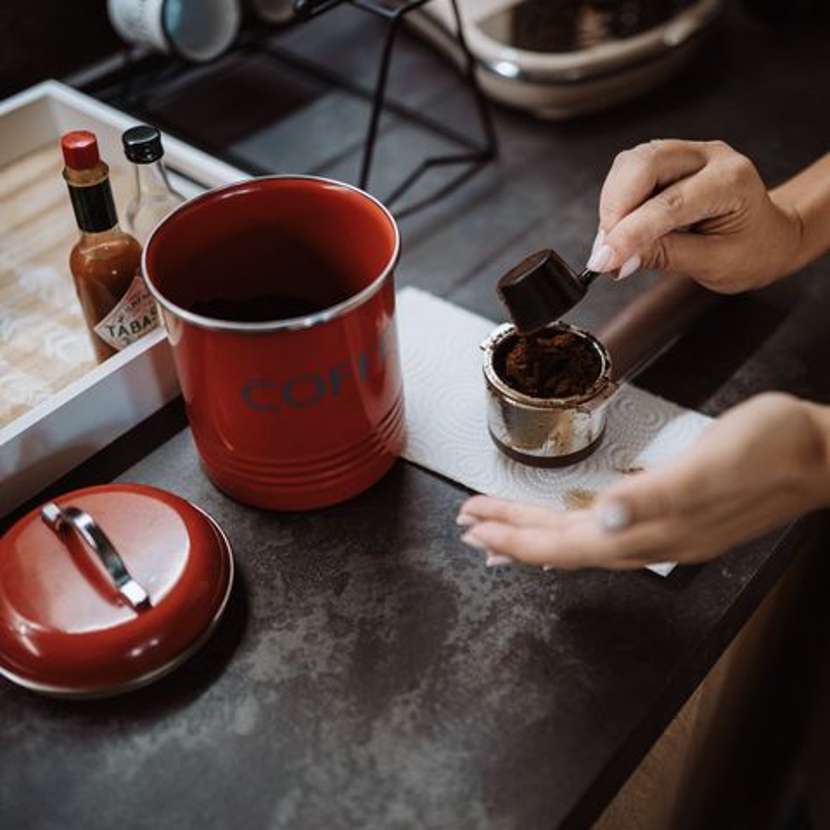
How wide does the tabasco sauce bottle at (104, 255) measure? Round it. 4cm
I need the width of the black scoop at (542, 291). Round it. 5cm
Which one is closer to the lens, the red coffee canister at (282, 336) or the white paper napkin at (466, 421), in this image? The red coffee canister
